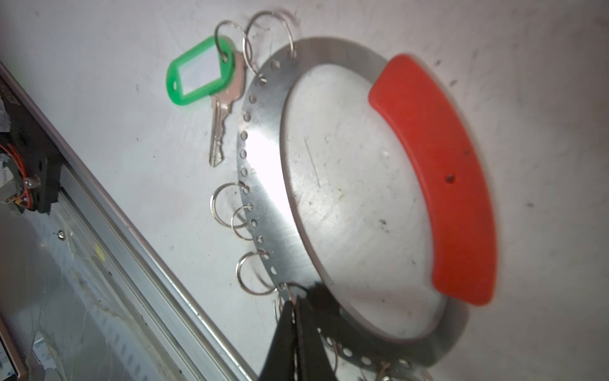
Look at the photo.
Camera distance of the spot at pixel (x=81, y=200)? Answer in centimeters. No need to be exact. The distance from the camera to the spot at pixel (x=81, y=200) is 19 cm.
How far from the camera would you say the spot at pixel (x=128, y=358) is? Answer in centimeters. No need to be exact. The z-distance from the camera to the spot at pixel (x=128, y=358) is 19 cm.
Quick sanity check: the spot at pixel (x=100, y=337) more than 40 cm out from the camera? Nope.
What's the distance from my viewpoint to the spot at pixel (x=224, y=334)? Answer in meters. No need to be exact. The estimated depth of the spot at pixel (x=224, y=334) from the camera is 0.14 m.
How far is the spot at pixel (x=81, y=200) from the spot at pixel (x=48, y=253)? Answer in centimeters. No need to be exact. Between the spot at pixel (x=81, y=200) and the spot at pixel (x=48, y=253), the distance is 11 cm.
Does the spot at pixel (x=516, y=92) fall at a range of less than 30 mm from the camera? Nope.
